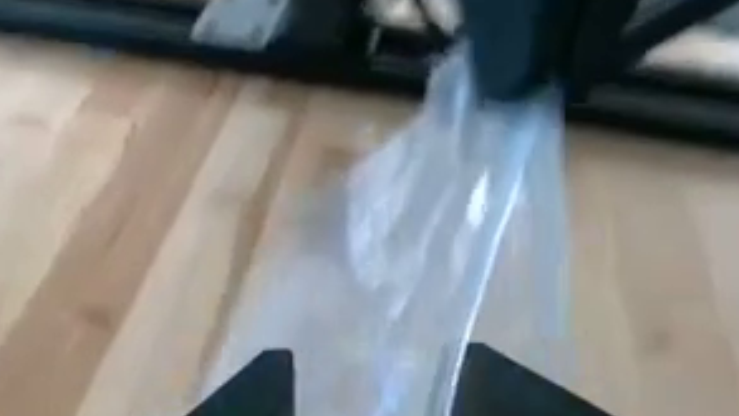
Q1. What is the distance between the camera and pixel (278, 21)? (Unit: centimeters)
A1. 54.2 cm

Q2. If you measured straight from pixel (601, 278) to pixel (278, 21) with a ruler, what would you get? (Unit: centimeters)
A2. 26.7 cm

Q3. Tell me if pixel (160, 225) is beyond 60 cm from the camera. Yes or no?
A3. no

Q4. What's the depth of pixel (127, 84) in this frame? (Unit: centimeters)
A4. 50.7 cm

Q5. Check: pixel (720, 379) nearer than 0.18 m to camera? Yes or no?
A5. no

